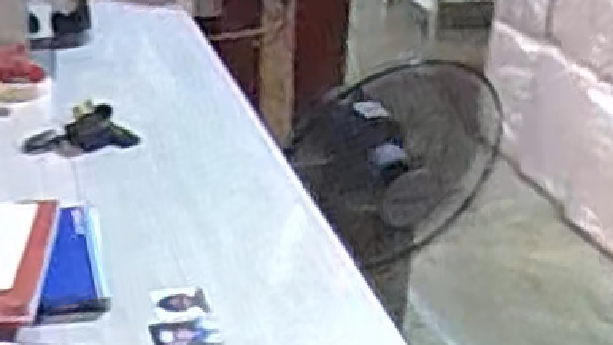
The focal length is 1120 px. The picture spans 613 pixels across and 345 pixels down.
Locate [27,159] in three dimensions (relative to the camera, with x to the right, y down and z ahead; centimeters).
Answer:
(-32.1, -1.5, 128.4)

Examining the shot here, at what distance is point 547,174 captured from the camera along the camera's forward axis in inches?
115.05

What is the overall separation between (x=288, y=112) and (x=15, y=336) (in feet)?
3.58

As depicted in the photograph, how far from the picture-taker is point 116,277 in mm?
1068

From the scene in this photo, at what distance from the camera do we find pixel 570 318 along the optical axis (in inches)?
99.40

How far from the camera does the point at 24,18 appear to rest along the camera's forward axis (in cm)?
155.1

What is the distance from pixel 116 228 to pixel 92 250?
0.08 m

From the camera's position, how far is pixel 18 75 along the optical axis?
1.41 m

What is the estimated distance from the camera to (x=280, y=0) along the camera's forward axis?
1930mm

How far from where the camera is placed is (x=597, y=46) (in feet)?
8.59

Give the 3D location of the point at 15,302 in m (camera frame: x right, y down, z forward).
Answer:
(-0.254, 0.113, 0.970)

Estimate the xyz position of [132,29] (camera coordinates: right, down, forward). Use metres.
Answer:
(-0.249, -0.204, 1.596)

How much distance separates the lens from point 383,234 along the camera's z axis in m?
1.73

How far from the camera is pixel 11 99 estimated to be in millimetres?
1403
